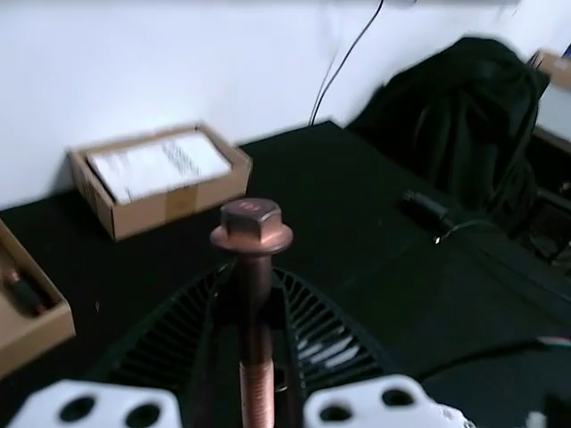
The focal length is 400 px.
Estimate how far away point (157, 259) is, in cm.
40.0
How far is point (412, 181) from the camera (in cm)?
60.9
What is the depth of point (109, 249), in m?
0.395
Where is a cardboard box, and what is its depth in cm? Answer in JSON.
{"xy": [123, 220], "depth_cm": 40.1}
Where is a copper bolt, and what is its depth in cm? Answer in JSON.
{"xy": [252, 232], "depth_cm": 10.8}
